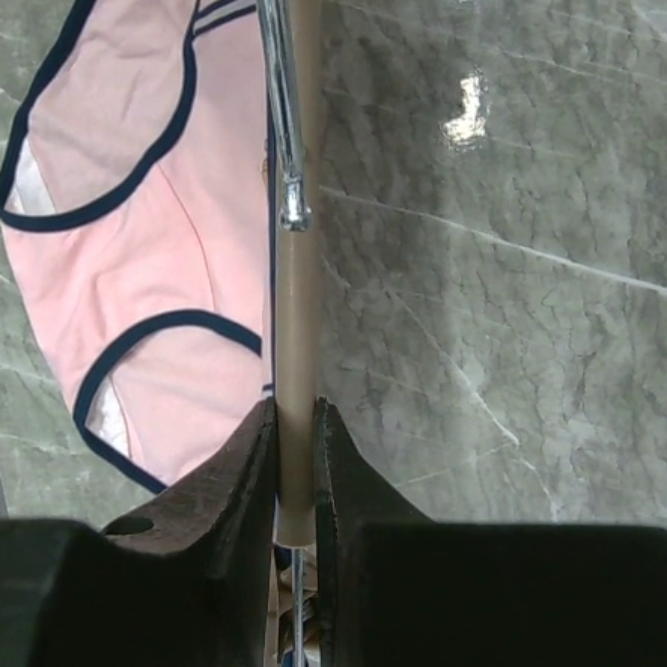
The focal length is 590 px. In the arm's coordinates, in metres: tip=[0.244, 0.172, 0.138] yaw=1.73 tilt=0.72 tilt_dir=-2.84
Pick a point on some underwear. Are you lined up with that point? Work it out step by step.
Underwear: at (130, 196)
Spot straight below the gripper: (342, 338)
Gap right in the picture: about -0.098 m
Gap up in the picture: about 0.065 m
Picture right, in the arm's axes = (cos(yaw), sin(yaw)) = (cos(1.73), sin(1.73)) = (-0.159, 0.987)
Picture up, in the arm's axes = (-sin(yaw), cos(yaw)) = (-0.987, -0.159)
Move = gap right * picture right + gap up * picture up = -0.098 * (-0.159, 0.987) + 0.065 * (-0.987, -0.159) = (-0.049, -0.107) m
Goal = tip + move = (0.244, 0.172) + (-0.049, -0.107) = (0.195, 0.065) m
Distance to move = sqrt((-0.049)^2 + (-0.107)^2) = 0.118 m
Lined up (within 0.02 m)? 0.118 >= 0.02, so no
